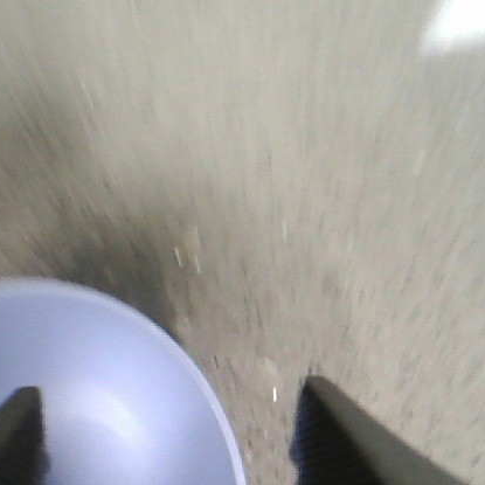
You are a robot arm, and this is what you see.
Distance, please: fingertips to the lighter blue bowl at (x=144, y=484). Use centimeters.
13.8
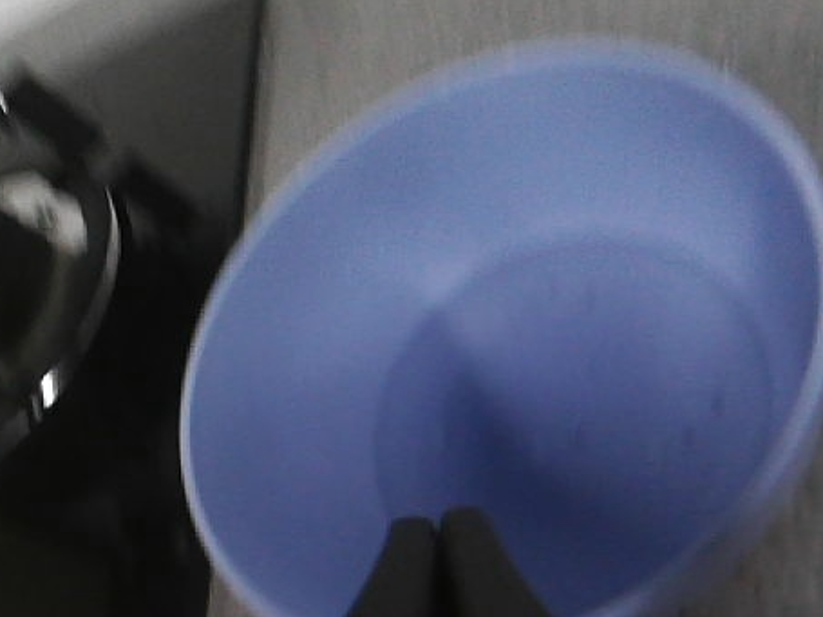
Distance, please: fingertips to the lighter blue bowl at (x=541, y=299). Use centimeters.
14.8
